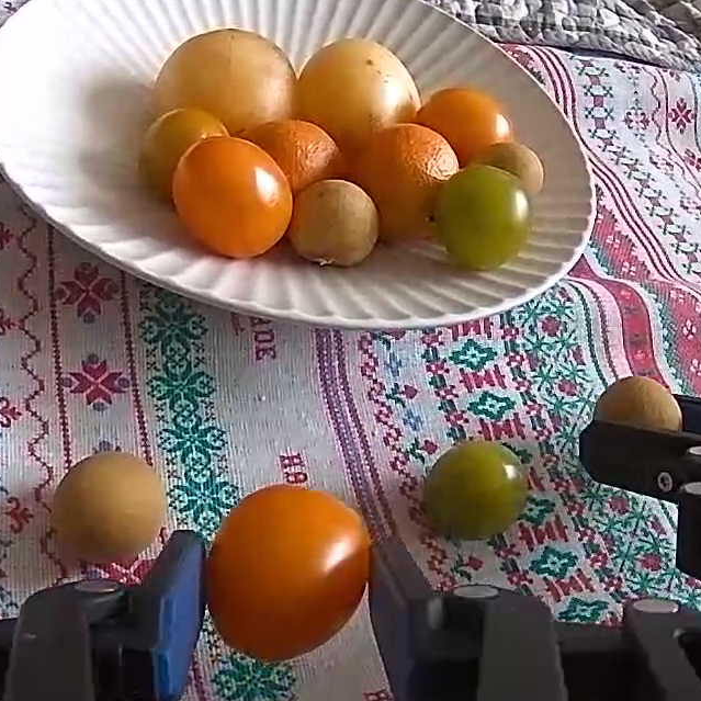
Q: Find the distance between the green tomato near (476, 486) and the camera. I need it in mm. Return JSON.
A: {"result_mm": 207}
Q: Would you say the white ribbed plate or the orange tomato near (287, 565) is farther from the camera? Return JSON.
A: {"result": "white ribbed plate"}
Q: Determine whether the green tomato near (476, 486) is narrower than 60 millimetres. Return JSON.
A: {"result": true}
